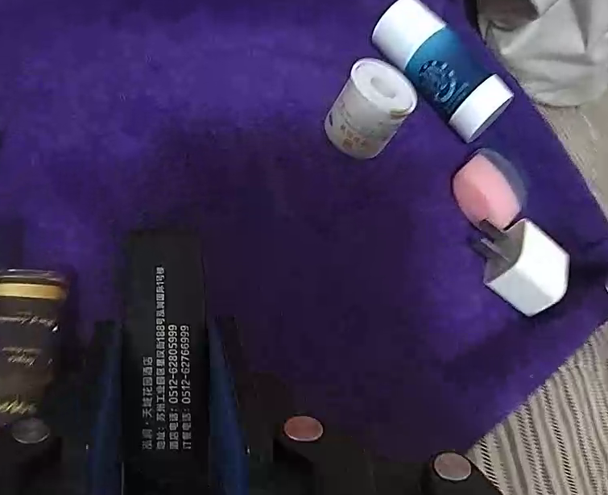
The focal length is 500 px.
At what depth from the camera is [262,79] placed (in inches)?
8.19

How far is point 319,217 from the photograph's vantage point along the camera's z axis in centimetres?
18.6

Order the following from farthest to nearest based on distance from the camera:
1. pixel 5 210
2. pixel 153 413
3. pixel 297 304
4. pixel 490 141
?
pixel 490 141
pixel 297 304
pixel 5 210
pixel 153 413

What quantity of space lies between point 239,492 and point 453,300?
0.460 ft

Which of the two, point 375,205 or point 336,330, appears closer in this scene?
point 336,330

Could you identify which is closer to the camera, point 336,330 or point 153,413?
point 153,413

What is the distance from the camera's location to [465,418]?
0.542 feet

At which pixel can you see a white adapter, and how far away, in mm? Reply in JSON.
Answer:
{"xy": [529, 270], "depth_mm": 188}

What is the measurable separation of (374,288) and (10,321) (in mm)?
124

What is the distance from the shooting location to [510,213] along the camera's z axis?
0.692ft

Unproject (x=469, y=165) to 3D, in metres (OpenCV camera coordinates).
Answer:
(0.077, -0.035, 0.215)

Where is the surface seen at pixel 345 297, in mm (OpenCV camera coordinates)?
(15, 18, 174)

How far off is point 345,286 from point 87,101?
11.8 centimetres

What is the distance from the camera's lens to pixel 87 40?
172 mm

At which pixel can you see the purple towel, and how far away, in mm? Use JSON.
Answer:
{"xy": [172, 101], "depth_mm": 183}

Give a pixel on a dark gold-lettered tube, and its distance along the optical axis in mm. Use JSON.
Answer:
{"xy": [21, 343], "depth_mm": 114}

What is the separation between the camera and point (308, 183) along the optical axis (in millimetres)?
191

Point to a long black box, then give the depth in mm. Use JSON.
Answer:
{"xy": [164, 335], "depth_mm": 113}

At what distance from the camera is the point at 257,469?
75 mm

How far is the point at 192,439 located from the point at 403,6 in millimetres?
222

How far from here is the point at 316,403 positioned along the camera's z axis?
0.153 metres
